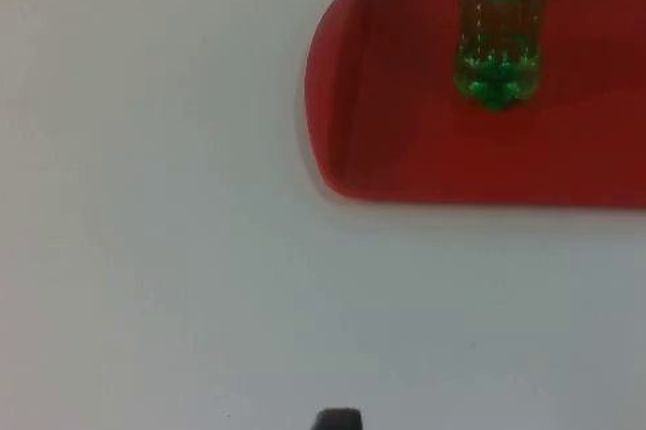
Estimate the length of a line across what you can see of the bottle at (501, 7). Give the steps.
Physical span ≈ 5.4 cm
Endpoints: (460, 6), (544, 9)
Span in pixels = √((544 - 460)² + (9 - 6)²) = 84 px
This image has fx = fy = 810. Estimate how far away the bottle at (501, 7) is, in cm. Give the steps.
Depth = focal length · physical span / span in pixels = 810 · 5.4 / 84 = 52.1 cm
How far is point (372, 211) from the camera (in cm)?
52.6
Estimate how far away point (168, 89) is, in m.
0.61
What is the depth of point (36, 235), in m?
0.53
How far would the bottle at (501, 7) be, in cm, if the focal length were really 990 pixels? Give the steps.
Depth = focal length · physical span / span in pixels = 990 · 5.4 / 84 = 63.6 cm
